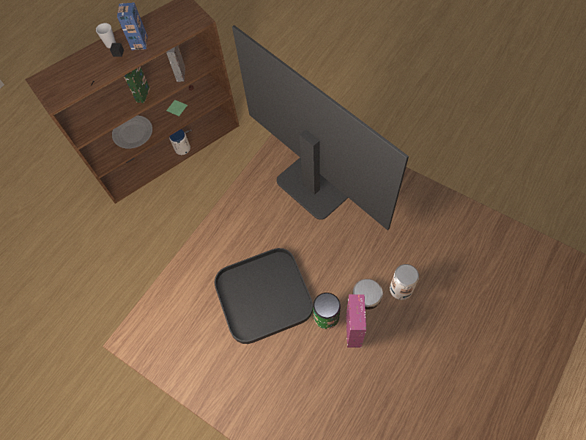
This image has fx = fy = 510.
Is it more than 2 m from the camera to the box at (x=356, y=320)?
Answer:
No.
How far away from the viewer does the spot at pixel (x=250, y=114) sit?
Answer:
About 1.69 m.
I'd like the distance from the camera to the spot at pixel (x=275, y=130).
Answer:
About 1.62 m.
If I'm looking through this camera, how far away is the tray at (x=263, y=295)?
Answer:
About 1.52 m.
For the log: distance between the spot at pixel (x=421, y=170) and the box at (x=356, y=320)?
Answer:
About 1.67 m.
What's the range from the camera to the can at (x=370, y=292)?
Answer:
About 1.47 m.
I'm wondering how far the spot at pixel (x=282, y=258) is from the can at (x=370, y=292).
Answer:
About 0.29 m.
